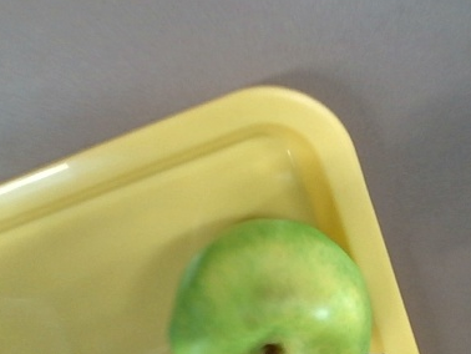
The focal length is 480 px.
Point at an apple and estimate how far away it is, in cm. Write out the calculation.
Position in the image: (271, 322)
Opposite edges: (170, 324), (370, 324)
Apparent span = 370 - 170 = 200 px
Physical span ≈ 7.6 cm
Distance = focal length × physical span / apparent span = 480 × 7.6 / 200 = 18.2 cm
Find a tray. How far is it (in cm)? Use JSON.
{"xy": [55, 263], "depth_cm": 21.6}
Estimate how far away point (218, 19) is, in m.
0.201
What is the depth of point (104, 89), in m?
0.209
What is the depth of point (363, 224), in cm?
19.2
